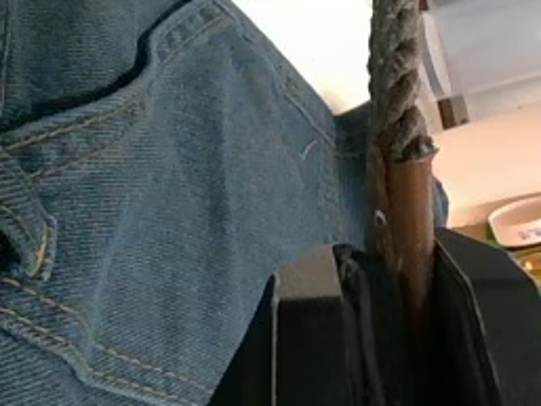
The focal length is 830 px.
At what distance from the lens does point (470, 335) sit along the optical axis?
69mm

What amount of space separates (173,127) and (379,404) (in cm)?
17.4

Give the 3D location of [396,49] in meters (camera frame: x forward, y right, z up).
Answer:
(0.080, 0.012, 0.015)

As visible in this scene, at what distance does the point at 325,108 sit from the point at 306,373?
12.11 inches

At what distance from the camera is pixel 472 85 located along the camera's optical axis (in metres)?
0.617

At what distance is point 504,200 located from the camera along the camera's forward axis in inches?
21.07

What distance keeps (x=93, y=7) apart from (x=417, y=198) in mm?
152

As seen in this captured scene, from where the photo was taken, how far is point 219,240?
0.243 meters

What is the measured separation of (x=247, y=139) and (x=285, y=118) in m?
0.045

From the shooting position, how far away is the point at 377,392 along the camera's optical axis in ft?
0.224

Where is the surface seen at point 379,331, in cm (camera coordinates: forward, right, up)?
(7.3, 1.0, -1.1)

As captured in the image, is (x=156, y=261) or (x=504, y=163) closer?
(x=156, y=261)

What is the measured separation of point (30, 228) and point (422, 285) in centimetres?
9.5

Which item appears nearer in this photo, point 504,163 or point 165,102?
point 165,102

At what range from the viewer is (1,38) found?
168 millimetres

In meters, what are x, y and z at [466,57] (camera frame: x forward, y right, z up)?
(0.599, 0.142, 0.106)

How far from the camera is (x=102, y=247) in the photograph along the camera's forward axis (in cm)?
18.8

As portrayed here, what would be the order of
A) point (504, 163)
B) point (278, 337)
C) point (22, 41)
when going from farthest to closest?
point (504, 163) → point (22, 41) → point (278, 337)

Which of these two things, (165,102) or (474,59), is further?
(474,59)

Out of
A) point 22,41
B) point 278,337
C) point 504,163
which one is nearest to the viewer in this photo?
point 278,337

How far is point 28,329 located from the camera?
0.157 m

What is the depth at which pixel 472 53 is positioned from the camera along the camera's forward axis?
59.6 centimetres
